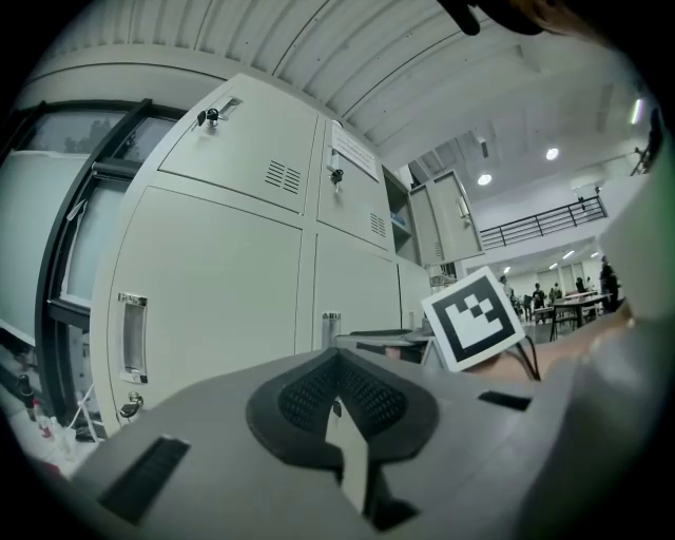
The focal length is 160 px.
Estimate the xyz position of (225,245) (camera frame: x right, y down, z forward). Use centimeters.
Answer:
(-15.5, -3.6, 19.6)

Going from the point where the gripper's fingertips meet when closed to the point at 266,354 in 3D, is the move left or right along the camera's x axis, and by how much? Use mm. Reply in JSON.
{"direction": "left", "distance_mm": 108}

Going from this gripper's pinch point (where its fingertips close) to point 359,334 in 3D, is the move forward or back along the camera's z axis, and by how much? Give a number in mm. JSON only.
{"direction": "forward", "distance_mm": 78}

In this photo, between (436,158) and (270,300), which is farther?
(436,158)

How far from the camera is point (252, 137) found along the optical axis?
0.803ft

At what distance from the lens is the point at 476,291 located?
0.101 metres

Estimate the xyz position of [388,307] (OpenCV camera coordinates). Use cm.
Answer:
(13.7, 9.7, 40.3)

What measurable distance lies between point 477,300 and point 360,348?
0.124 meters

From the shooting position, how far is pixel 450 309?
10.9cm

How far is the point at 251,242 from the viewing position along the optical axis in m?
0.222

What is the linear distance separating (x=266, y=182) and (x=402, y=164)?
1.698 metres

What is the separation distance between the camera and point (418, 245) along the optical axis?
2.229ft

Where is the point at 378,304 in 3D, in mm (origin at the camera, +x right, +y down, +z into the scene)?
(102, 82, 379)

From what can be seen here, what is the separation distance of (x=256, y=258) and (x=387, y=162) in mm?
1746

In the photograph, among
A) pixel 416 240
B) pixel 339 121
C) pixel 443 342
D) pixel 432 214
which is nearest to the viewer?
pixel 443 342

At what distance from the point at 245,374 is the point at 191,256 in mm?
188

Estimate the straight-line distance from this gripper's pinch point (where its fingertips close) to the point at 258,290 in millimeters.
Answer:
162

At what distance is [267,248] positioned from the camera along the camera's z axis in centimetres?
23.6

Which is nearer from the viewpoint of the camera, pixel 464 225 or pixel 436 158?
pixel 464 225

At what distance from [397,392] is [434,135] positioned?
71.04 inches

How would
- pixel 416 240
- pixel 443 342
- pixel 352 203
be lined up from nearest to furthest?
pixel 443 342 → pixel 352 203 → pixel 416 240

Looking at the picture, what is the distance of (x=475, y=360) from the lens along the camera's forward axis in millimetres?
86

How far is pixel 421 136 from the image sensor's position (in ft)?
3.545

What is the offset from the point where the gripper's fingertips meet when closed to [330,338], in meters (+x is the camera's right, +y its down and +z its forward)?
(-0.018, 0.068, 0.165)

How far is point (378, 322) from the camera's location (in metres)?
0.365

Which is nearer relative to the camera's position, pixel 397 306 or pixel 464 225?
pixel 397 306

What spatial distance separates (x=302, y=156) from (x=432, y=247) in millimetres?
601
